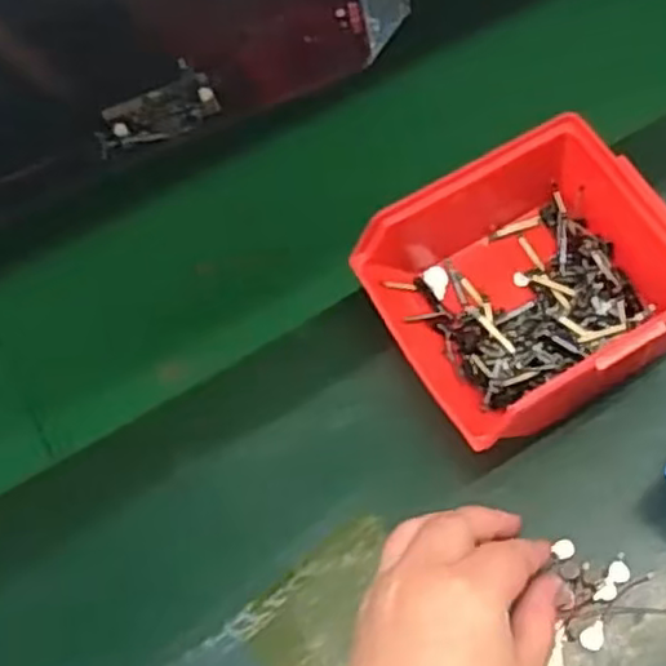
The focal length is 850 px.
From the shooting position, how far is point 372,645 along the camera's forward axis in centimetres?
31.6

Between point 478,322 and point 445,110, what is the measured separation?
0.203 m

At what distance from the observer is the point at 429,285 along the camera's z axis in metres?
0.451

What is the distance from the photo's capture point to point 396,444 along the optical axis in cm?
42.3

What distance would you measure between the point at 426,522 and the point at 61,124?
0.650 ft

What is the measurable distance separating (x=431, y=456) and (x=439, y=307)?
3.15 inches

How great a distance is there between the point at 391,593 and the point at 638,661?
4.82 inches

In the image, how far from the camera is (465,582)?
12.04 inches

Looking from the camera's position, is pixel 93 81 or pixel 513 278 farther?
pixel 513 278

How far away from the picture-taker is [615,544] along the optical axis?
1.243 ft

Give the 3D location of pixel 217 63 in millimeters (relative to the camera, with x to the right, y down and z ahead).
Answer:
(-36, -92, 311)

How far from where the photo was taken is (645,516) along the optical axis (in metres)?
0.386

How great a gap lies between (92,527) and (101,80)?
0.234m

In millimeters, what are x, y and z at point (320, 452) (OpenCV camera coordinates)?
(-3, 60, 434)

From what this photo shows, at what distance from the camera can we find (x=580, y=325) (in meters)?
0.415

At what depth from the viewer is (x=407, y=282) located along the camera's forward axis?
1.453ft

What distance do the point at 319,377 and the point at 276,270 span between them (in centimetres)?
10.2

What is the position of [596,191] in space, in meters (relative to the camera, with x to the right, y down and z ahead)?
(0.135, -0.072, 0.417)

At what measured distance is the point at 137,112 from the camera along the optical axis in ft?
1.042
